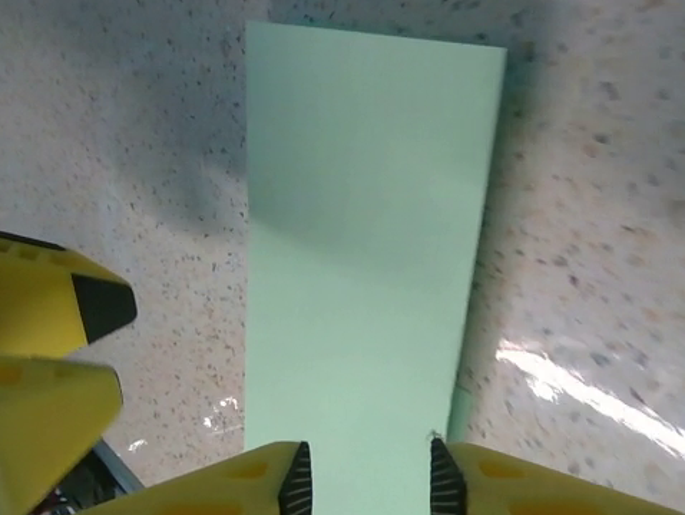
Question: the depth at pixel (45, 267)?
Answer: approx. 8.0 inches

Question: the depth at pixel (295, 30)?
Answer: approx. 7.3 inches

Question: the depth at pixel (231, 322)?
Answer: approx. 10.0 inches

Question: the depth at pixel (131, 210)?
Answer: approx. 11.7 inches

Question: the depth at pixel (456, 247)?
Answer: approx. 6.3 inches

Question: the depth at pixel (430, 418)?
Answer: approx. 7.2 inches

